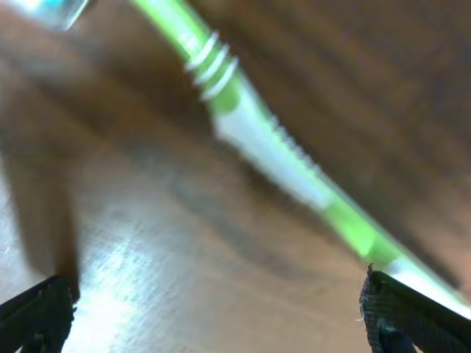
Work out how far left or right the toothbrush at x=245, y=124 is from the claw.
right 1.0 cm
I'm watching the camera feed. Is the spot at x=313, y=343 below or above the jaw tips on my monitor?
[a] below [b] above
a
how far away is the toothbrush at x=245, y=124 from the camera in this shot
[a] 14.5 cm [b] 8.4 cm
b
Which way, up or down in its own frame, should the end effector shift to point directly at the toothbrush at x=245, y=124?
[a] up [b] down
a
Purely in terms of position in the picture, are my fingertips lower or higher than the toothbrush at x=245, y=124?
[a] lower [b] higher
a
